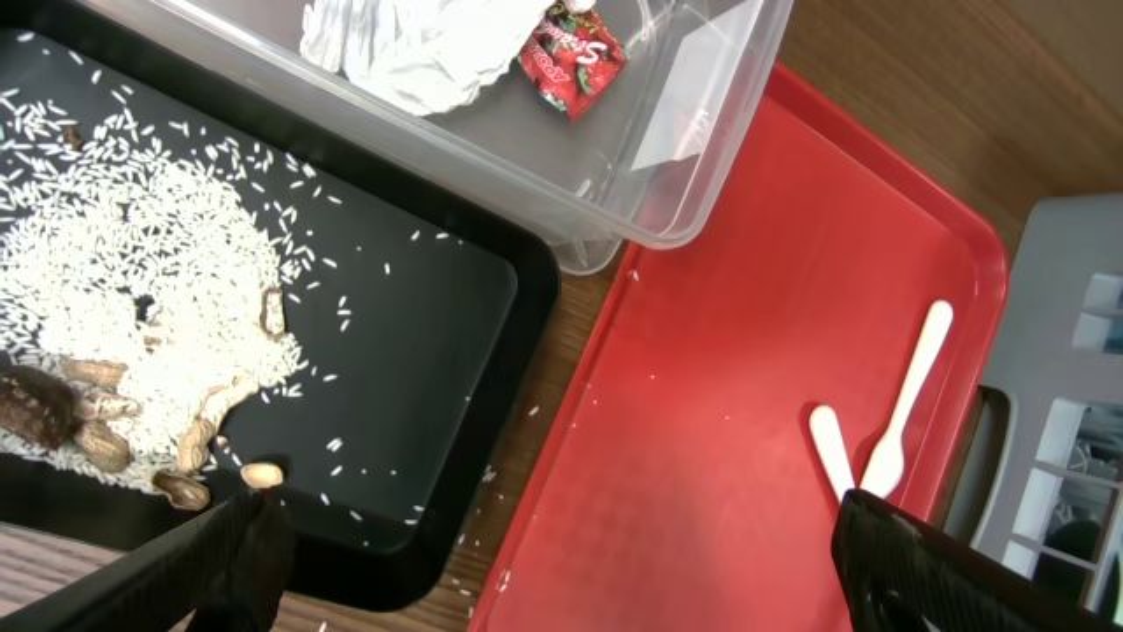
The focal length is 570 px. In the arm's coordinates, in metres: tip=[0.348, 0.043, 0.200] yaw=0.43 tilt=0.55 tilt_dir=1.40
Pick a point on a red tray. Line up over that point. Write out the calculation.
Red tray: at (669, 538)
Spot straight below the gripper: (426, 377)
Offset right in the picture ≈ 0.147 m
Offset up in the picture ≈ -0.102 m
Picture right, in the arm's axes = (cos(yaw), sin(yaw)) = (cos(0.43), sin(0.43)) = (0.909, 0.417)
Picture up, in the arm's axes = (-sin(yaw), cos(yaw)) = (-0.417, 0.909)
Move = offset right × picture right + offset up × picture up = 0.147 × (0.909, 0.417) + (-0.102) × (-0.417, 0.909) = (0.176, -0.031) m
Target = tip + move = (0.348, 0.043) + (0.176, -0.031) = (0.524, 0.012) m
Distance to move = √(0.176² + (-0.031)²) = 0.179 m
Lined up already (within 0.02 m)? 0.179 ≥ 0.02, so no
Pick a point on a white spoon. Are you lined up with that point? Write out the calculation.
White spoon: at (886, 459)
Spot straight below the gripper: (426, 377)
Offset right in the picture ≈ 0.315 m
Offset up in the picture ≈ -0.065 m
Picture right, in the arm's axes = (cos(yaw), sin(yaw)) = (cos(0.43), sin(0.43)) = (0.909, 0.417)
Picture up, in the arm's axes = (-sin(yaw), cos(yaw)) = (-0.417, 0.909)
Move = offset right × picture right + offset up × picture up = 0.315 × (0.909, 0.417) + (-0.065) × (-0.417, 0.909) = (0.313, 0.072) m
Target = tip + move = (0.348, 0.043) + (0.313, 0.072) = (0.661, 0.115) m
Distance to move = √(0.313² + 0.072²) = 0.321 m
Lined up (within 0.02 m)? 0.321 ≥ 0.02, so no
